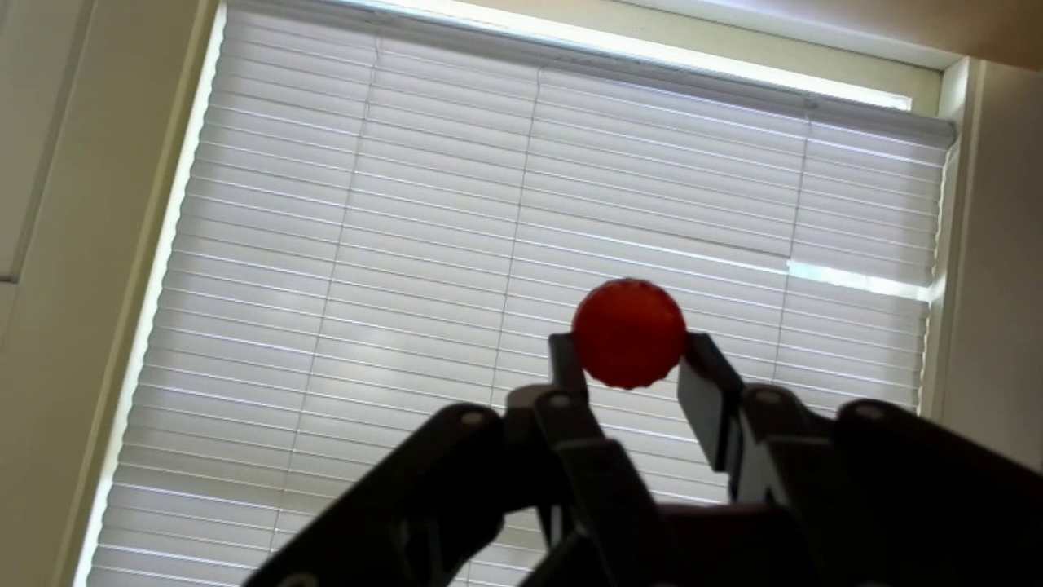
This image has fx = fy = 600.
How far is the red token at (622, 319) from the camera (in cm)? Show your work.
Real size ≈ 2.9 cm
Edges: (604, 283), (653, 382)
Size in pixels = √((653 - 604)² + (382 - 283)²) = 110 px
Depth = focal length × real size / size in pixels = 600 × 2.9 / 110 = 15.8 cm
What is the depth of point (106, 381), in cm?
62.7
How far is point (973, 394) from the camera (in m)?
0.683
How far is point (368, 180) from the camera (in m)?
0.682
